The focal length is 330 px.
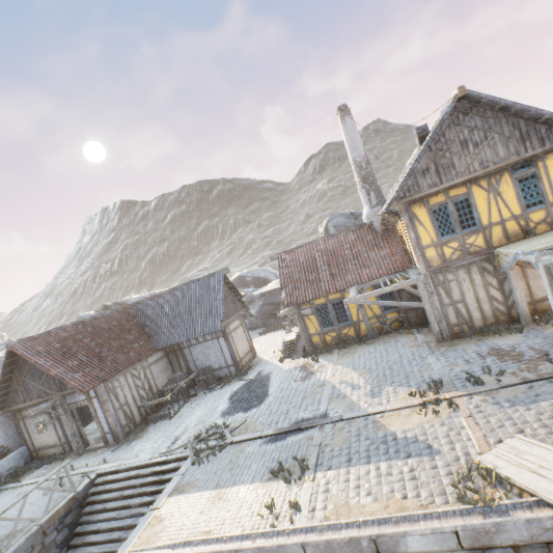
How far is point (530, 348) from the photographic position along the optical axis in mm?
10773

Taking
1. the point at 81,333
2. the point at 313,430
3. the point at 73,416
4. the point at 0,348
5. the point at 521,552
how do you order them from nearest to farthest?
the point at 521,552 → the point at 313,430 → the point at 73,416 → the point at 81,333 → the point at 0,348

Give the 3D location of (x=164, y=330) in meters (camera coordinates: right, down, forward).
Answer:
(-6.68, 3.24, 19.76)

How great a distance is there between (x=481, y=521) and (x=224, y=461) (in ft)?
24.3

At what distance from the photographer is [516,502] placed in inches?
227

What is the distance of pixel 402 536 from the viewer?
5.99 m

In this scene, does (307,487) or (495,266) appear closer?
(307,487)

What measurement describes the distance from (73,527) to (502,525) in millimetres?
13373

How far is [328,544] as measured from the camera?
6.37 metres

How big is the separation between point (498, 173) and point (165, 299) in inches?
725

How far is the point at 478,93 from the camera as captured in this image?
11.4 meters

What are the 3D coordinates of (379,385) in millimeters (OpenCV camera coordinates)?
(3695, 3939, 11913)

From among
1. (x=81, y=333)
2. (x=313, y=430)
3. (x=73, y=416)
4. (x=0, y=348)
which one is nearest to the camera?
(x=313, y=430)

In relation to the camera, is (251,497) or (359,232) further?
(359,232)

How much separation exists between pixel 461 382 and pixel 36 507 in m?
15.4

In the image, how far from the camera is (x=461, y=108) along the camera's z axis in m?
12.1

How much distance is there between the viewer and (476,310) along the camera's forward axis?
13173mm

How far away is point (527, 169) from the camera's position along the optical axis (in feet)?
39.8

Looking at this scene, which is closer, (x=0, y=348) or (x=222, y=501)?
(x=222, y=501)

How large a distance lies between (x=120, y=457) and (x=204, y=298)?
8.90 metres

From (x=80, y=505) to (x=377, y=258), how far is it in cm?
1628

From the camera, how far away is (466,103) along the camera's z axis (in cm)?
1206

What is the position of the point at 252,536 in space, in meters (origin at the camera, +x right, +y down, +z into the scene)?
(-0.52, 5.64, 7.12)
